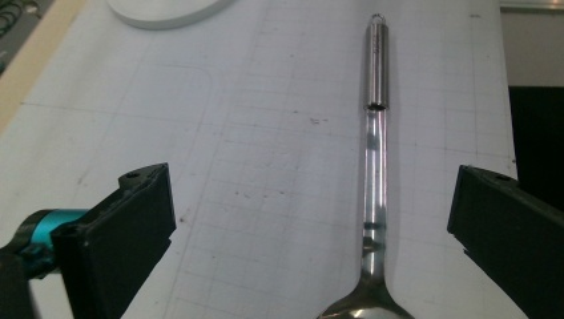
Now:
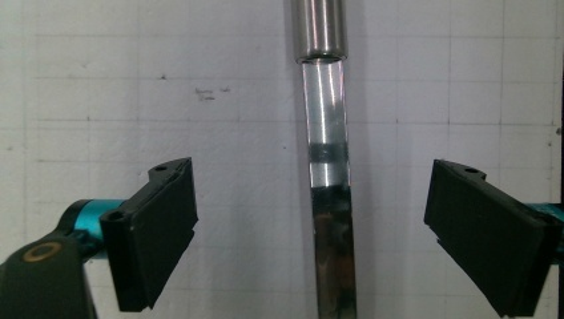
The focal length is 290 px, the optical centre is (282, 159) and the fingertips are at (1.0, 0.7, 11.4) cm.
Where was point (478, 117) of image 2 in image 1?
[463, 147]
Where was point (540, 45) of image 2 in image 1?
[496, 100]
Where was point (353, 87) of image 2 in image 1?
[391, 126]
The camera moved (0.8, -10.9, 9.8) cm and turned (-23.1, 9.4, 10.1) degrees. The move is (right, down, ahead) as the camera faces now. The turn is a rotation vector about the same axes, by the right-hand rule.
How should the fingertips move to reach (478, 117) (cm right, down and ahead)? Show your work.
Same point in image 1: (463, 147)
Lens distortion: small
With the camera's turn undone = (463, 147) rotated by (23.1, -9.4, -10.1) degrees = (404, -2)
Shift in y = -2 - 117 = -119 px
Pixels from centre = -2 - 159 = -161 px
Depth = (focal length * move down - pixels from centre * move ahead) / shift = (290 * (-10.9) - (-161) * 9.8) / (-119) = (-3161 - (-1577.8)) / (-119) = -1583.2 / (-119) = 13.3 cm
Right of the camera = (x - centre x) * depth / focal length = (478 - 282) * 13.3 / 290 = 9.0 cm
Down from the camera = (y - centre y) * depth / focal length = (117 - 159) * 13.3 / 290 = -1.9 cm
Offset = (right, down, depth) - fingertips = (9.0, -1.9, 13.3) - (1.0, 0.7, 11.4) = (8.0, -2.6, 1.9) cm
Would the fingertips close on that exact spot? no
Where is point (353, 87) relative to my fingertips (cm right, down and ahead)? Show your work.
Same point in image 1: (391, 126)
Lens distortion: small
With the camera's turn undone = (391, 126) rotated by (23.1, -9.4, -10.1) degrees = (332, -18)
Shift in y = -18 - 87 = -105 px
Pixels from centre = -18 - 159 = -177 px
Depth = (focal length * move down - pixels from centre * move ahead) / shift = (290 * (-10.9) - (-177) * 9.8) / (-105) = (-3161 - (-1734.6)) / (-105) = -1426.4 / (-105) = 13.6 cm
Right of the camera = (x - centre x) * depth / focal length = (353 - 282) * 13.6 / 290 = 3.3 cm
Down from the camera = (y - centre y) * depth / focal length = (87 - 159) * 13.6 / 290 = -3.4 cm
Offset = (right, down, depth) - fingertips = (3.3, -3.4, 13.6) - (1.0, 0.7, 11.4) = (2.3, -4.1, 2.2) cm
Would the fingertips close on that exact spot? no
